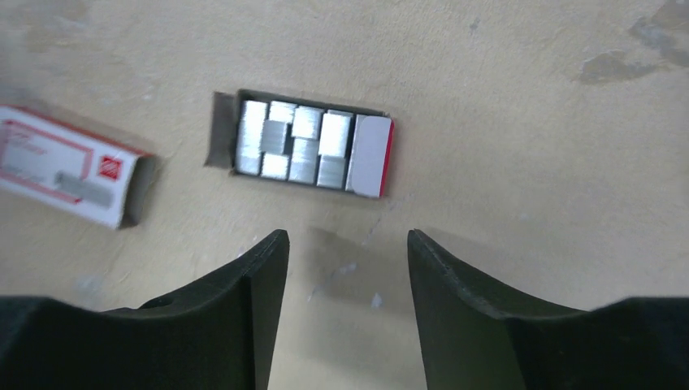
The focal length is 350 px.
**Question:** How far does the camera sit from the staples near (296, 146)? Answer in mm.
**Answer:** 160

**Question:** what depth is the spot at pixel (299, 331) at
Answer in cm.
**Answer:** 18.0

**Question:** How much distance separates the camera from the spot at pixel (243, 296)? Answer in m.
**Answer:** 0.087

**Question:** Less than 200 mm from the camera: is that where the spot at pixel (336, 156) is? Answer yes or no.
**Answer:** yes

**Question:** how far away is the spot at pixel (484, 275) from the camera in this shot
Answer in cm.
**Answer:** 9.4

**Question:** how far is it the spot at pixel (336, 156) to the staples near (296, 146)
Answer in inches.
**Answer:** 0.7

